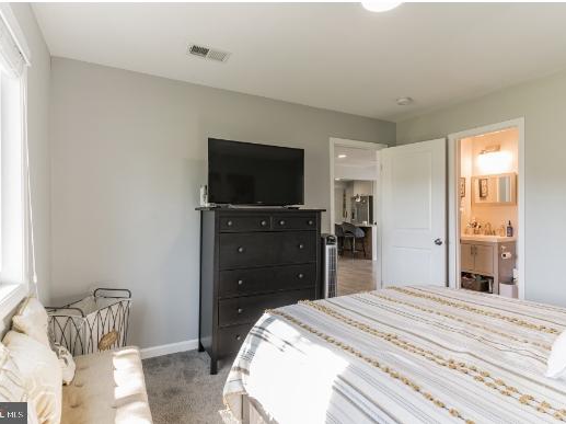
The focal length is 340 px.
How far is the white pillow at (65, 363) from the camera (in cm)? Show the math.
Opposite edges: (57, 343), (69, 384)
True size ≈ 20.4 cm
Size in the image = √((69 - 57)² + (384 - 343)²) = 43 px
Depth = focal length · true size / size in the image = 340 · 20.4 / 43 = 161.3 cm
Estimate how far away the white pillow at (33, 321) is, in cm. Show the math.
Opposite edges: (36, 298), (36, 340)
True size ≈ 19.1 cm
Size in the image = 340 - 298 = 42 px
Depth = focal length · true size / size in the image = 340 · 19.1 / 42 = 154.6 cm
